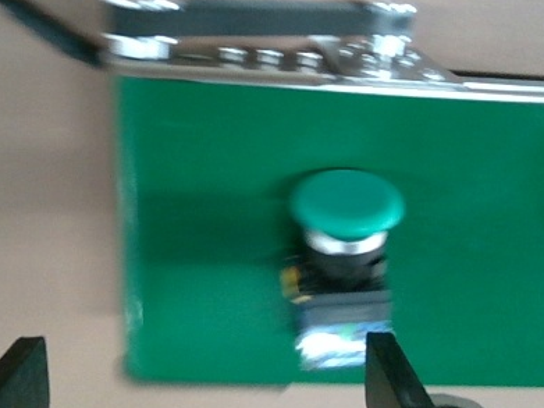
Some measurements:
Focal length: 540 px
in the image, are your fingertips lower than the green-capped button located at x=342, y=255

Yes.

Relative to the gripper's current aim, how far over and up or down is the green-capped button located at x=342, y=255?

Right by 4.9 centimeters, up by 1.4 centimeters.

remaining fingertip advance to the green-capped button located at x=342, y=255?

Around 4.9 centimeters.

